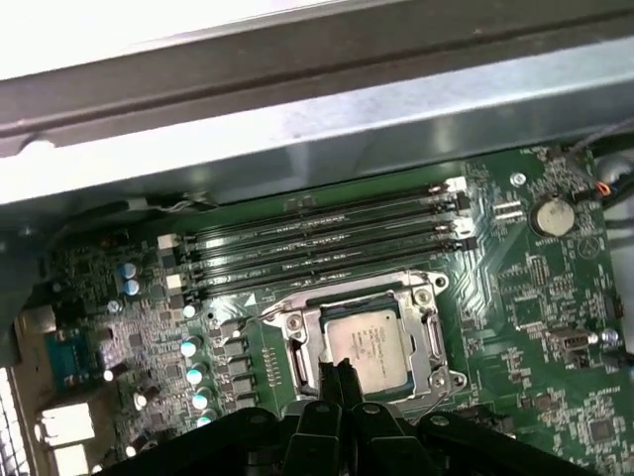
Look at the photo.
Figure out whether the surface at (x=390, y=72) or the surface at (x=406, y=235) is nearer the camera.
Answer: The surface at (x=390, y=72) is closest.
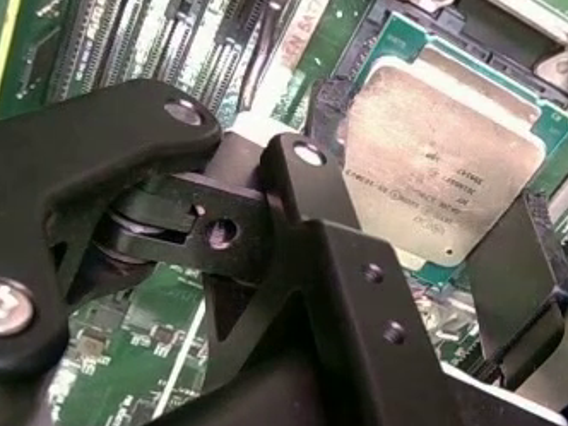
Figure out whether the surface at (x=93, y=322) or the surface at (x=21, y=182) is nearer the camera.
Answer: The surface at (x=21, y=182) is closest.
